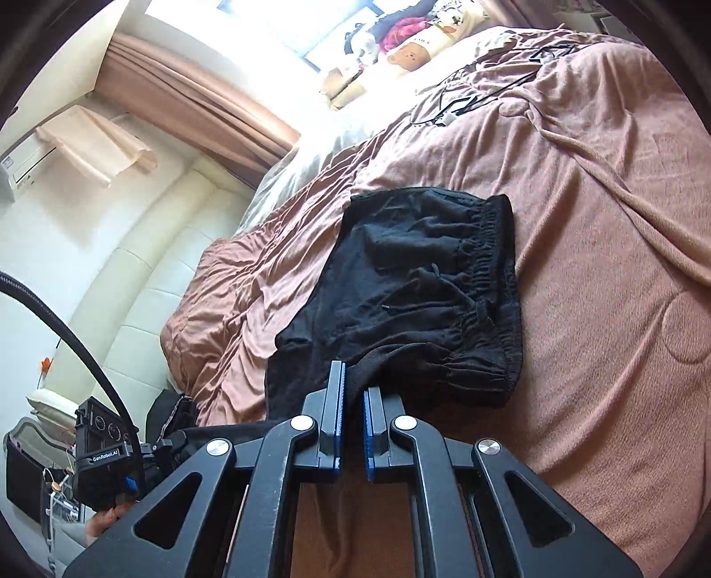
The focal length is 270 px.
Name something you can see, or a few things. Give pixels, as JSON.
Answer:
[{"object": "cream headboard", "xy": [111, 289]}, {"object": "pants", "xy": [413, 284]}]

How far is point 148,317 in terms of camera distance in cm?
92.7

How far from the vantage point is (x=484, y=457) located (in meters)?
0.064

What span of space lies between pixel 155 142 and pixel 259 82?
718 mm

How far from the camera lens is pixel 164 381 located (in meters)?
0.850

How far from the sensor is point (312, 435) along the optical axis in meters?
0.079

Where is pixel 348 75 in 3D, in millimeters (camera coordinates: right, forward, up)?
(-23, 1117, 1205)

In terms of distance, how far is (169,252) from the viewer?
1111 millimetres

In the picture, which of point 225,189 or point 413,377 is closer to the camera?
point 413,377

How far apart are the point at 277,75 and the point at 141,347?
1.570 m

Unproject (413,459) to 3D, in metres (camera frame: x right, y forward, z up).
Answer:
(0.018, 0.070, -0.046)

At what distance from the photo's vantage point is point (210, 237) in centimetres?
127.0

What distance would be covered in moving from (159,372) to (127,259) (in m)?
0.560

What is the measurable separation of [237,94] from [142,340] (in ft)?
4.152

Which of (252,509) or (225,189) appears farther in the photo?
(225,189)

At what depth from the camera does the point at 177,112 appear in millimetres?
1026

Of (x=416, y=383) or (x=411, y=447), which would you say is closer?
(x=411, y=447)

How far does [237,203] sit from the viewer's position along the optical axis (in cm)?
148.0
